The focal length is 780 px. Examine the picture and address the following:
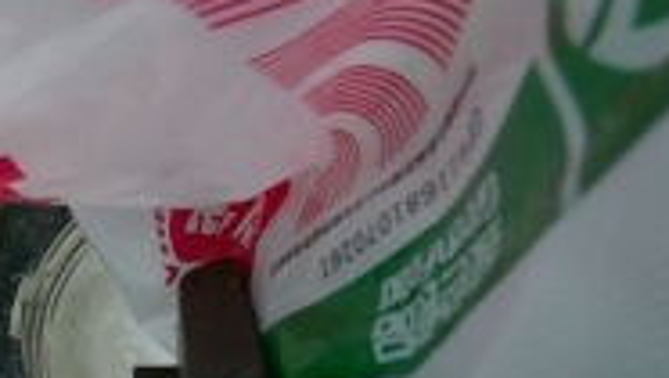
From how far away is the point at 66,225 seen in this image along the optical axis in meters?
0.129

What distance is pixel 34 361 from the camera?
0.121m

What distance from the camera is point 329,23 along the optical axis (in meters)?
0.073

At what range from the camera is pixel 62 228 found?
12.8 cm
